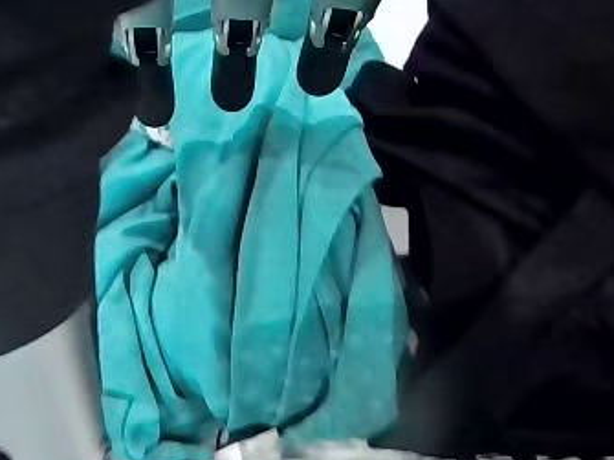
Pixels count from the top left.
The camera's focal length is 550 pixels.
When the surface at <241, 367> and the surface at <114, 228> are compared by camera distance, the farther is the surface at <114, 228>.
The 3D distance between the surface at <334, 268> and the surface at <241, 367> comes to 45 mm.
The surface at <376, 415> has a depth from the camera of 187 mm.
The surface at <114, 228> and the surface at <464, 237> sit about 129 mm from each other.
